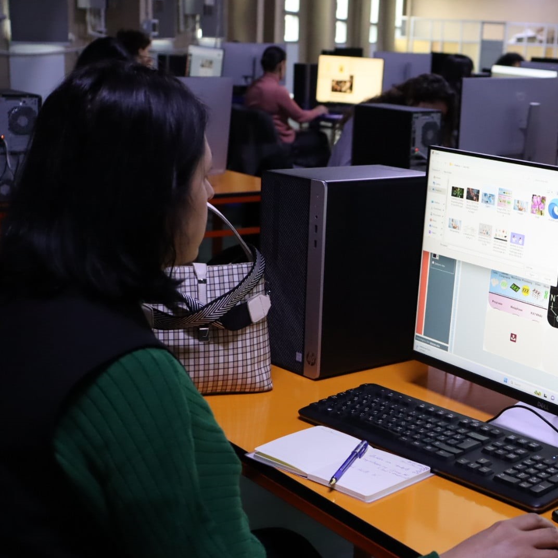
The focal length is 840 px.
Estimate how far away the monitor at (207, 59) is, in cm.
727.7
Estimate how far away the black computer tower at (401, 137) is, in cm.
254.7
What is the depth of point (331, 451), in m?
1.254
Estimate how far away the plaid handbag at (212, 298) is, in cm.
148.3
